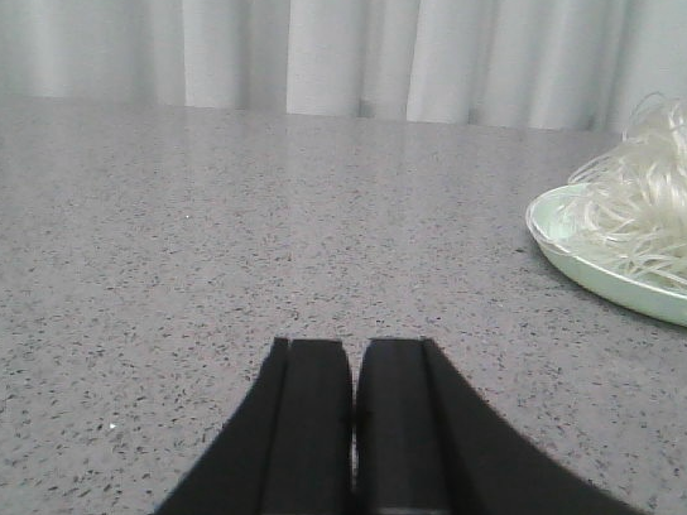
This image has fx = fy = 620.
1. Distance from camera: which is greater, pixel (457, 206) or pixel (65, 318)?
pixel (457, 206)
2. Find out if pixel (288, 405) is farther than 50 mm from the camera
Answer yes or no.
yes
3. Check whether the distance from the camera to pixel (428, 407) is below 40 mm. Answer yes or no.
no
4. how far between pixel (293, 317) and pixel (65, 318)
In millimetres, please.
104 mm
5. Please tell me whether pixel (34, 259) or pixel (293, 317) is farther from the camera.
pixel (34, 259)
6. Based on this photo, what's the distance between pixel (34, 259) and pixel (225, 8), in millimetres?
423 mm
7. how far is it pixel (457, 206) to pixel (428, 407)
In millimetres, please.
364 mm
